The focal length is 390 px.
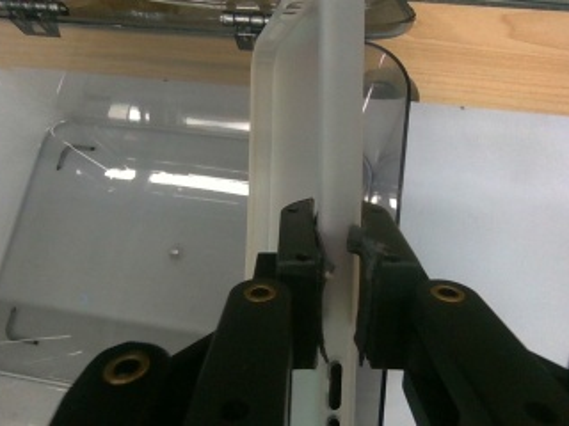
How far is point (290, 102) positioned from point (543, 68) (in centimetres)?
20.9

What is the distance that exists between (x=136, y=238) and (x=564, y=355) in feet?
0.836

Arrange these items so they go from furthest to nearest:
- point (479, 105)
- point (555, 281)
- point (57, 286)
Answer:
point (479, 105)
point (57, 286)
point (555, 281)

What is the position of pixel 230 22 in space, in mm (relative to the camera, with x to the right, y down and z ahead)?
(-22, -79, 160)

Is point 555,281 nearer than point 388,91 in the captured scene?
No

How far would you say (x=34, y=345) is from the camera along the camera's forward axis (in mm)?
233

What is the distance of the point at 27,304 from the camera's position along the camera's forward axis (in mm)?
239

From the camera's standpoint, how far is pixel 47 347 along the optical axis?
23.2 cm

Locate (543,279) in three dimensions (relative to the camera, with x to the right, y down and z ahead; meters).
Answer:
(0.147, 0.038, 0.215)

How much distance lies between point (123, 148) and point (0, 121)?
96 mm

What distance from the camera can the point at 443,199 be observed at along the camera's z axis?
0.231 meters

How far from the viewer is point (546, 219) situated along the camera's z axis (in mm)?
223

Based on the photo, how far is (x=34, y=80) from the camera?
281mm

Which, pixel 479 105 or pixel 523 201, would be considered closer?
pixel 523 201

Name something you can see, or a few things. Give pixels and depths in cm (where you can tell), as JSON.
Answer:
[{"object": "white phone case", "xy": [308, 134]}, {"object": "clear box", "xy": [139, 231]}, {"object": "wooden strip", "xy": [537, 61], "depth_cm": 26.9}]

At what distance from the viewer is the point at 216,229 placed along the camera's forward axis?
24.0 centimetres

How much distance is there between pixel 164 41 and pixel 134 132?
0.073 m

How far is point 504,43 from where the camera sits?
275 mm
